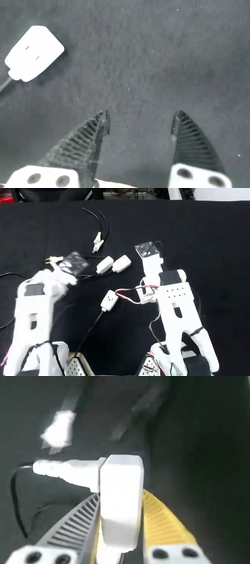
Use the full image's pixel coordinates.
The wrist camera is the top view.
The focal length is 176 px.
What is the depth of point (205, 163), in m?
0.082
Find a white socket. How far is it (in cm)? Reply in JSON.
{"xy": [34, 53], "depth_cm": 15.9}
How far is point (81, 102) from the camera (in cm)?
19.0
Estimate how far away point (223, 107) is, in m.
0.189
